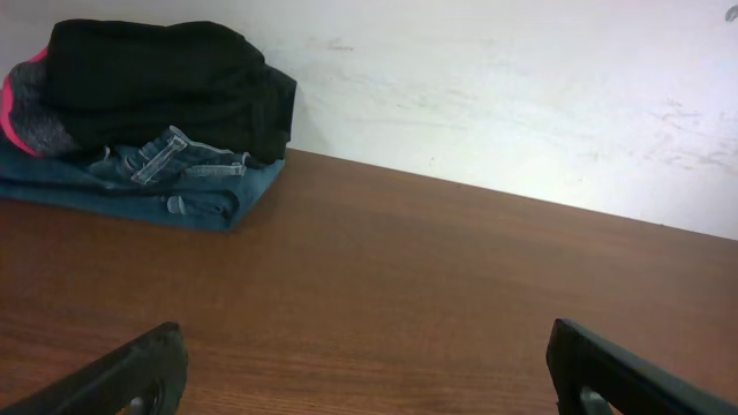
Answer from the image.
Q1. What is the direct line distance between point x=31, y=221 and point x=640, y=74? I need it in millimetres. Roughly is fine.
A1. ~787 millimetres.

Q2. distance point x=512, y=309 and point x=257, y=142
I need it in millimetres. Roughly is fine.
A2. ~329 millimetres.

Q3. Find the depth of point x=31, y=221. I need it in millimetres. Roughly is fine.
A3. ~342 millimetres.

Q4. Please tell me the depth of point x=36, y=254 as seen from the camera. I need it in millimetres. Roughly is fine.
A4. ~312 millimetres.

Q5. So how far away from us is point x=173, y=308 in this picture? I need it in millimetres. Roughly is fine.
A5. ~297 millimetres.

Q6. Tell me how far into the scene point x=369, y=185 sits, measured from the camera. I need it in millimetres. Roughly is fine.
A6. ~565 millimetres.

